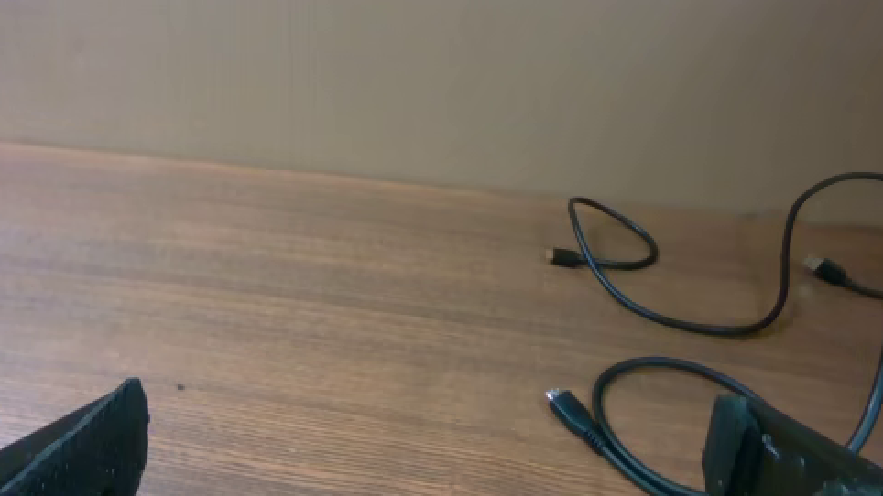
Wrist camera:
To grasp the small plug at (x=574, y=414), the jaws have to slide right.
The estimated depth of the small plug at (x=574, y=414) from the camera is 0.340 m.
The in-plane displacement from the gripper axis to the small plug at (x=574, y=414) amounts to 0.078 m right and 0.179 m down.
